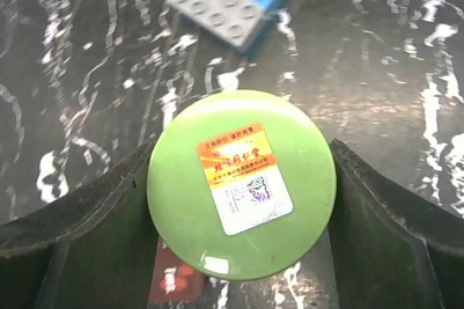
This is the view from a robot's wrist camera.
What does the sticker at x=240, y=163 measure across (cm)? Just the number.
2

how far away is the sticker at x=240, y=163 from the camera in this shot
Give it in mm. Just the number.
117

